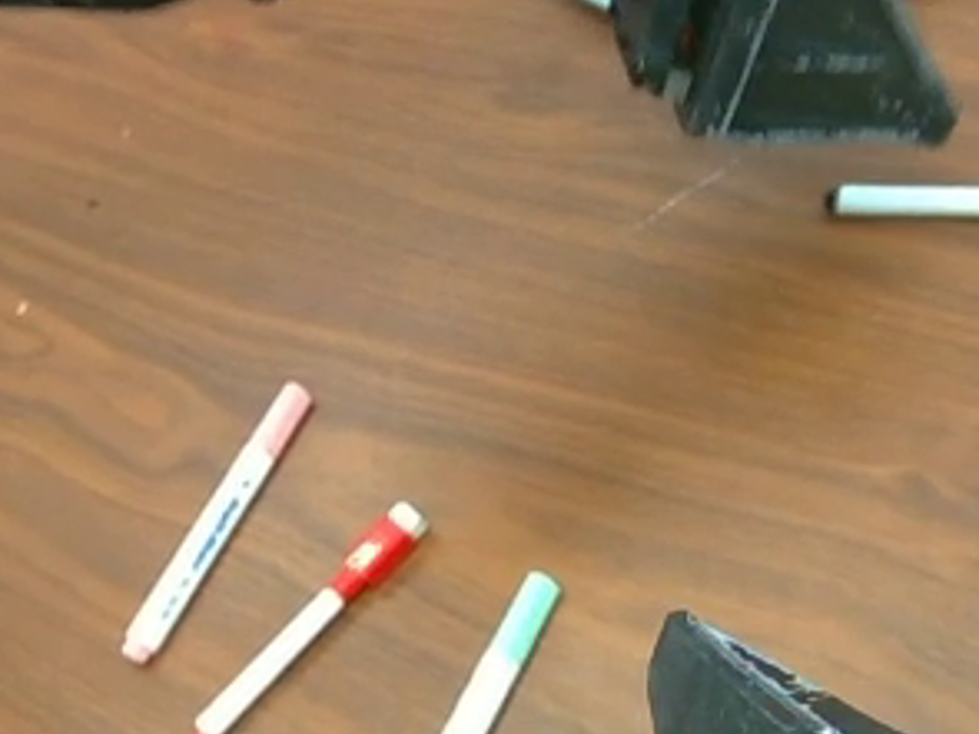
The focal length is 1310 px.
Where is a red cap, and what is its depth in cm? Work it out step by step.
Location: (386, 539)
Edges: (337, 593), (419, 511)
Apparent size = √((419 - 337)² + (593 - 511)²) = 116 px
Real size ≈ 4.1 cm
Depth = focal length × real size / apparent size = 1310 × 4.1 / 116 = 46.3 cm
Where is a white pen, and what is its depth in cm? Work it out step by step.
Location: (253, 463)
Edges: (130, 660), (301, 388)
Apparent size = √((301 - 130)² + (660 - 388)²) = 321 px
Real size ≈ 12.4 cm
Depth = focal length × real size / apparent size = 1310 × 12.4 / 321 = 50.6 cm
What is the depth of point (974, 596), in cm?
38.9
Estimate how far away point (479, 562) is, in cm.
45.8
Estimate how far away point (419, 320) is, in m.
0.515
